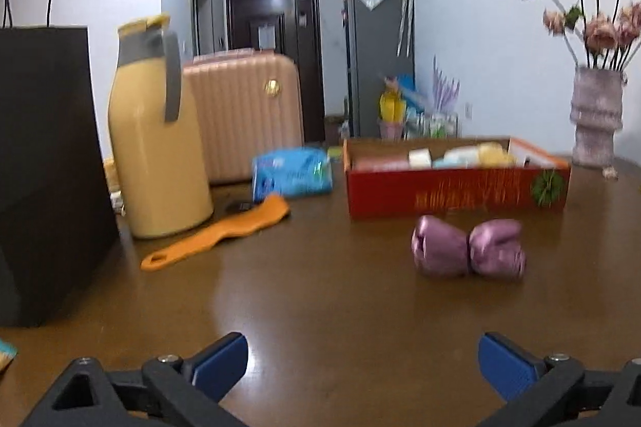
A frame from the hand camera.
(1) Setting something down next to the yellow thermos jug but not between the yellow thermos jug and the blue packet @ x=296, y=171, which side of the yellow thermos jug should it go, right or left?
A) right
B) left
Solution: B)
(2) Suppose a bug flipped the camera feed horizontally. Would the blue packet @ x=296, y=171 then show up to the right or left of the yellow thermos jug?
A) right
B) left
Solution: B)
